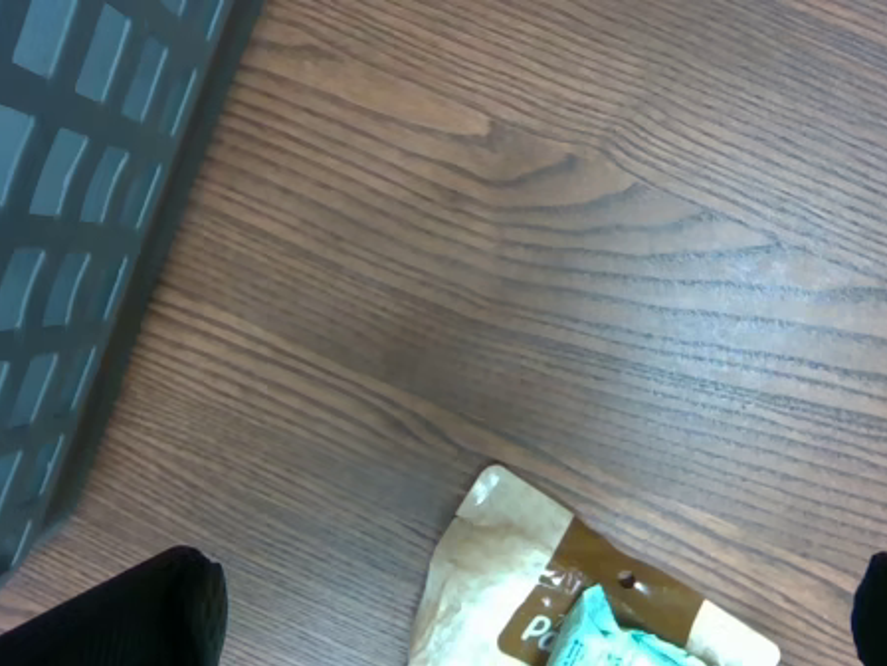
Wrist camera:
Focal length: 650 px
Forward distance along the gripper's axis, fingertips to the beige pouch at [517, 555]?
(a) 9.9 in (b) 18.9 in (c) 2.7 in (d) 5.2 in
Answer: d
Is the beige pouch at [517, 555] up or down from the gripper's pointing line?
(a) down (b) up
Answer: a
